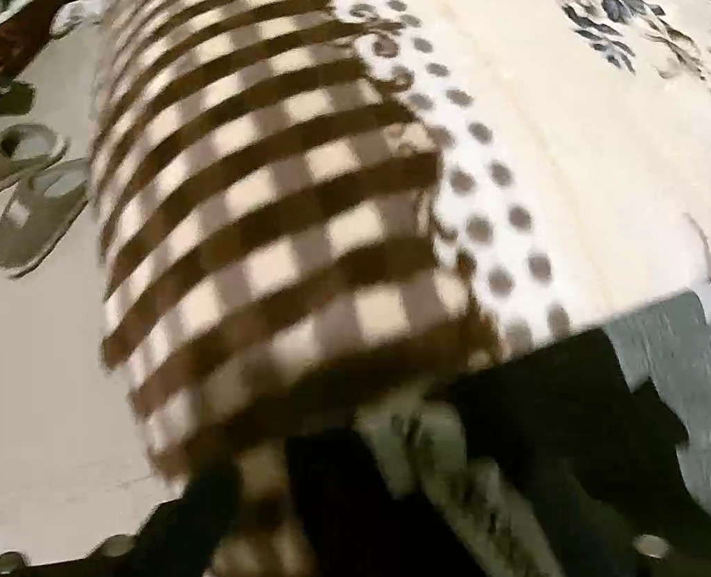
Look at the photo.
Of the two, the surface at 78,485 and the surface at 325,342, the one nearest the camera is the surface at 325,342.
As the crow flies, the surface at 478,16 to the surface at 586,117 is 8.8cm.
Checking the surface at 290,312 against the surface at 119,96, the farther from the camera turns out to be the surface at 119,96.
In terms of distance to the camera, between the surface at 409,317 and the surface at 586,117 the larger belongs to the surface at 586,117.
